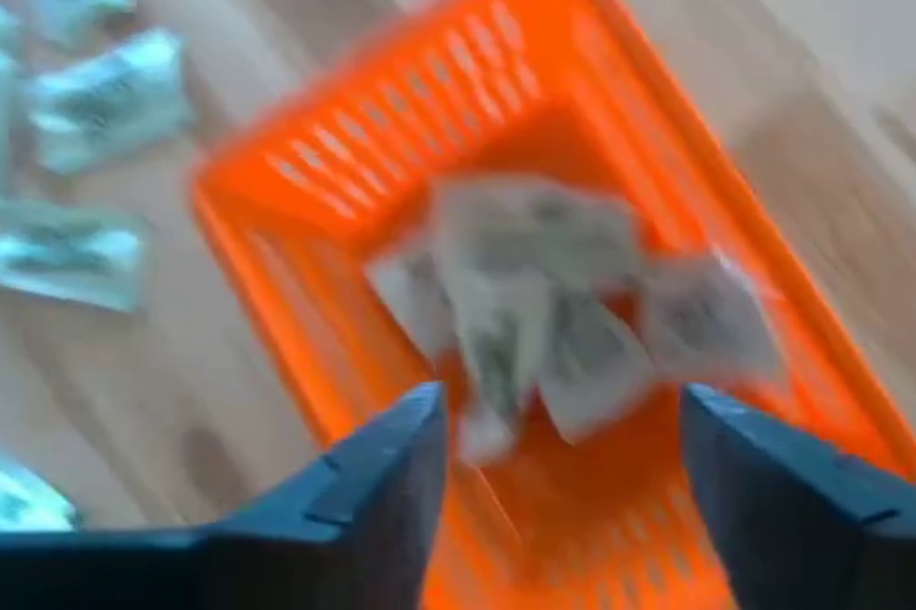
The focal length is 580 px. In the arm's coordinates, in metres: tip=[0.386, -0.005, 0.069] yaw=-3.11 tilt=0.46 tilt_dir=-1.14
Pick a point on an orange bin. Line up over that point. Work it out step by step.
Orange bin: pixel (513, 82)
Where the gripper would land: (592, 382)
Error right in the image ≈ -0.022 m
Error up in the image ≈ 0.090 m
Image right, in the arm's axes = (cos(yaw), sin(yaw)) = (cos(-3.11), sin(-3.11)) = (-1.000, -0.032)
Image up, in the arm's axes = (-sin(yaw), cos(yaw)) = (0.032, -1.000)
Move = error right × image right + error up × image up = -0.022 × (-1.000, -0.032) + 0.090 × (0.032, -1.000) = (0.025, -0.089) m
New position = tip + move = (0.386, -0.005) + (0.025, -0.089) = (0.411, -0.094) m
Length of the move = √(0.025² + (-0.089)²) = 0.092 m
Lined up before the move (within 0.02 m)? 0.092 ≥ 0.02, so no
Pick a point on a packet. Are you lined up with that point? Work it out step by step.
Packet: pixel (109, 105)
Where the gripper would land: (592, 382)
Error right in the image ≈ -0.176 m
Error up in the image ≈ 0.100 m
Image right, in the arm's axes = (cos(yaw), sin(yaw)) = (cos(-3.11), sin(-3.11)) = (-1.000, -0.032)
Image up, in the arm's axes = (-sin(yaw), cos(yaw)) = (0.032, -1.000)
Move = error right × image right + error up × image up = -0.176 × (-1.000, -0.032) + 0.100 × (0.032, -1.000) = (0.179, -0.094) m
New position = tip + move = (0.386, -0.005) + (0.179, -0.094) = (0.565, -0.099) m
Length of the move = √(0.179² + (-0.094)²) = 0.202 m
Lined up (within 0.02 m)? 0.202 ≥ 0.02, so no
